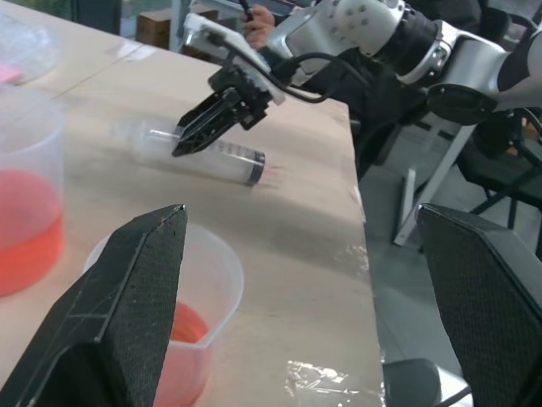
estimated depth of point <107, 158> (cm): 37.0
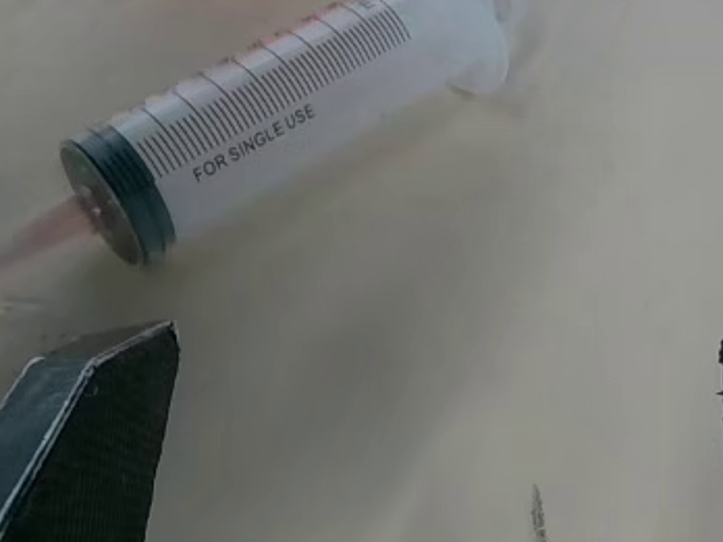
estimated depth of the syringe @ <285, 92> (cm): 21.8
